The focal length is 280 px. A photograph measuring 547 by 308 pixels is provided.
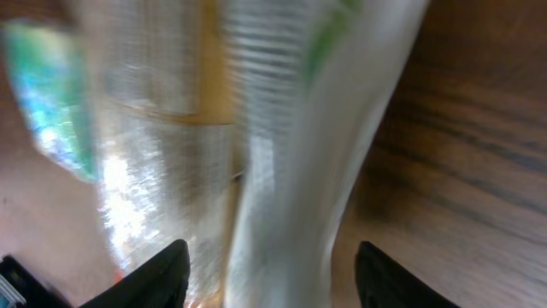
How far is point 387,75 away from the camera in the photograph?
3.50 inches

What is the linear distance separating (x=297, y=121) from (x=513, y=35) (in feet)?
0.21

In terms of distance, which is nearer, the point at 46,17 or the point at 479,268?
the point at 479,268

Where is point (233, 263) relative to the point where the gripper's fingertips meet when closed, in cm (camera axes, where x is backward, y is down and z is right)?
(-3.0, 1.5, -1.7)

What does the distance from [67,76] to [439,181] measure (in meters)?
0.17

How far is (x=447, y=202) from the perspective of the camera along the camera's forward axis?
93 mm

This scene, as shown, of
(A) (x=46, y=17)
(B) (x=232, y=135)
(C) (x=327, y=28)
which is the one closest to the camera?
(C) (x=327, y=28)

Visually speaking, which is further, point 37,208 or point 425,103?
point 37,208

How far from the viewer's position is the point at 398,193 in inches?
3.94

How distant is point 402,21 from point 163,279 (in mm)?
100

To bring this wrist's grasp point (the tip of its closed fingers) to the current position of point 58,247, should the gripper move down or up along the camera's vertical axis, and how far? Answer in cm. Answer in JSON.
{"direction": "down", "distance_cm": 6.8}

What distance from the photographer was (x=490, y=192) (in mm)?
86

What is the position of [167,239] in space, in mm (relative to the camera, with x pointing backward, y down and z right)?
(-119, 37, -45)

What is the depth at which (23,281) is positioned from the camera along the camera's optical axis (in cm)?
38.1

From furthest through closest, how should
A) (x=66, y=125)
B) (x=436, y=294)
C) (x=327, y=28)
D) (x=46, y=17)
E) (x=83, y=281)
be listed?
(x=83, y=281) > (x=46, y=17) > (x=66, y=125) > (x=327, y=28) > (x=436, y=294)

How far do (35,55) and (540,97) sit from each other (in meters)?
0.20

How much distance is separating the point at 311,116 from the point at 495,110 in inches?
2.10

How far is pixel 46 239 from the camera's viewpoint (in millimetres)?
308

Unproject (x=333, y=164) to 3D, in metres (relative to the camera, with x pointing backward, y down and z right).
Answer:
(-0.103, 0.004, 0.023)

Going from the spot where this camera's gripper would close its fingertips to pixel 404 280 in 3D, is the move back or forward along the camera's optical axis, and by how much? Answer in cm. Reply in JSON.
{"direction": "back", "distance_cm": 2.9}

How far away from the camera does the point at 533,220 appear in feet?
0.27

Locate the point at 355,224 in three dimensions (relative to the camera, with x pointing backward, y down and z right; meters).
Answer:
(-0.112, 0.029, 0.034)

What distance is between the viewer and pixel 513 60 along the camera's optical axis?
7.4cm

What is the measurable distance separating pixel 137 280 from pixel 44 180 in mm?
268

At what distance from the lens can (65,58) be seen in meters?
0.13

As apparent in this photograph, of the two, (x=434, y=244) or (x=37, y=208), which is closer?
(x=434, y=244)

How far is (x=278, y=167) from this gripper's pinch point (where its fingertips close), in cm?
3.1
